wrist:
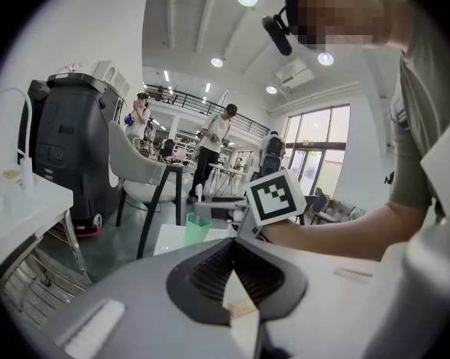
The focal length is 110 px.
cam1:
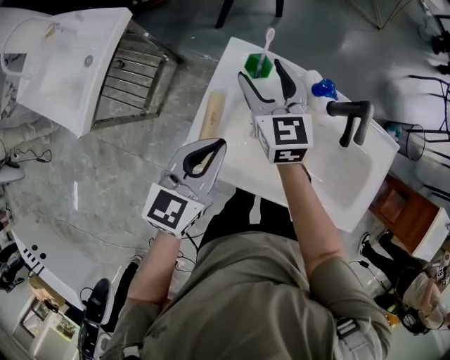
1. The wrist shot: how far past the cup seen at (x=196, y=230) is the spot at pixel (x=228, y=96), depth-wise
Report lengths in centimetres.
493 cm.
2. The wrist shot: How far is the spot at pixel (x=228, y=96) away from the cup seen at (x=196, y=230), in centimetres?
661 cm.
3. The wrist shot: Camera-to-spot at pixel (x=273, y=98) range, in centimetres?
536 cm.
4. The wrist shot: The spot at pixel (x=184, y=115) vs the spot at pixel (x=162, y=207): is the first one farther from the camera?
Yes.
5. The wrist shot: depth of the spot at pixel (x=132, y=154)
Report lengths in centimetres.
44 cm.
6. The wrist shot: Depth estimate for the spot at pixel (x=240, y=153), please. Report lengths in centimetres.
661 cm.
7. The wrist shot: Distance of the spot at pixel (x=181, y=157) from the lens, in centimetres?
513 cm.
